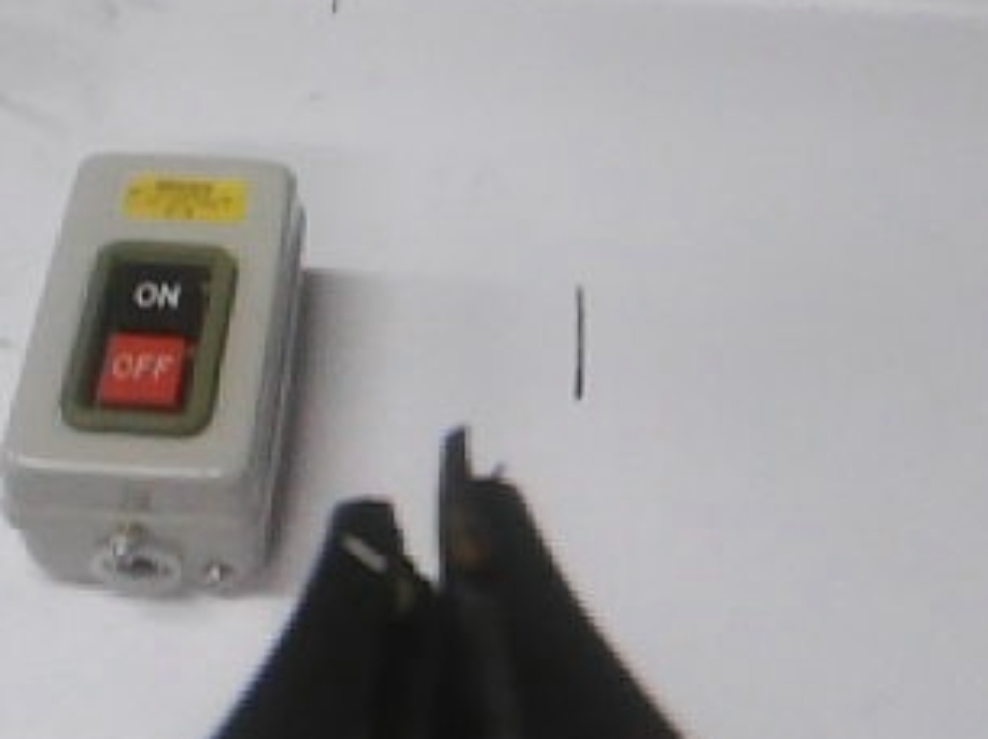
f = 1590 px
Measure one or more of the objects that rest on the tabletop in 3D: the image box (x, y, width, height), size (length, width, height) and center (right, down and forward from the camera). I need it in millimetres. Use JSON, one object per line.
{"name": "gray switch box", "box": [0, 155, 304, 439], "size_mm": [93, 57, 54], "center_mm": [-76, 2, 377]}

